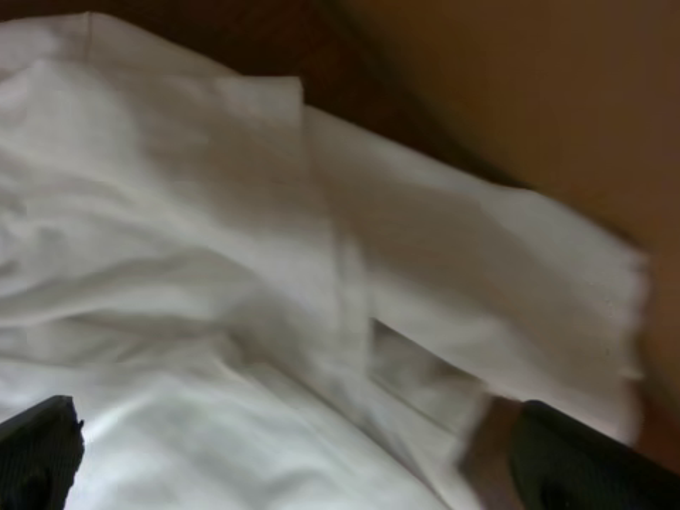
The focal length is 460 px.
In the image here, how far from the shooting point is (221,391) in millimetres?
157

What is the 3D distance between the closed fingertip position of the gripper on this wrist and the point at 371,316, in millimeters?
70

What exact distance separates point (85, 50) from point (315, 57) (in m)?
0.09

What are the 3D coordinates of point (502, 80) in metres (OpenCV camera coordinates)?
(0.050, -0.055, 0.148)

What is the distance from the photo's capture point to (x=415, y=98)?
18.4 centimetres

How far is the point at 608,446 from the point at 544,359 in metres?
0.09

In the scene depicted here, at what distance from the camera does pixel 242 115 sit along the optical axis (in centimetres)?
16.4

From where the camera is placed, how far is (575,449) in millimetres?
78

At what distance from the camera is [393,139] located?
0.603ft

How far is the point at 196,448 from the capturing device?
155 millimetres

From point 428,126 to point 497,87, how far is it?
37 millimetres

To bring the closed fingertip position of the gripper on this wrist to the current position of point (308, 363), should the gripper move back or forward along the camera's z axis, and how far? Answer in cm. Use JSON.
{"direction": "forward", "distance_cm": 6.6}

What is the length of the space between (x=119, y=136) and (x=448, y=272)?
12.5 centimetres

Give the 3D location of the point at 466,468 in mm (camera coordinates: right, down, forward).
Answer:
(44, 75, 165)

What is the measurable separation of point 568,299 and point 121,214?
16.3cm

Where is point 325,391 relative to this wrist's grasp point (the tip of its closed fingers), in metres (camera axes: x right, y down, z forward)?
(0.004, 0.013, 0.065)

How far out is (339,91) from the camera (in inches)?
7.30

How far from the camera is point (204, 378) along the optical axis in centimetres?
15.7

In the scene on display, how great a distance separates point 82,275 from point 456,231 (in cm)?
13.8

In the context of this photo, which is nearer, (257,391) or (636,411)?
(257,391)

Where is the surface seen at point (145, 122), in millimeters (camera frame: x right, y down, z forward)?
(-69, -47, 155)

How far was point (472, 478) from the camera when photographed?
0.543ft

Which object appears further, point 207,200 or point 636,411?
point 636,411

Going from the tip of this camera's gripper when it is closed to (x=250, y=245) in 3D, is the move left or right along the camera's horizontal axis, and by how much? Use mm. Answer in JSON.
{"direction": "left", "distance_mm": 22}
